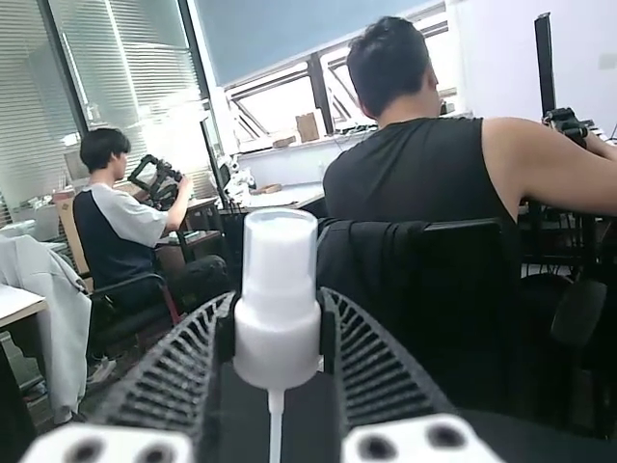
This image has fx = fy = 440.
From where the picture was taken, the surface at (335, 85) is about 8.7ft away.
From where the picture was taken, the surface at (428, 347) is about 2.4ft away.
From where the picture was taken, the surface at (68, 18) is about 9.2ft away.
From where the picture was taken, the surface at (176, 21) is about 10.7ft away.
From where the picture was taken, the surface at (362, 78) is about 2.8ft away.
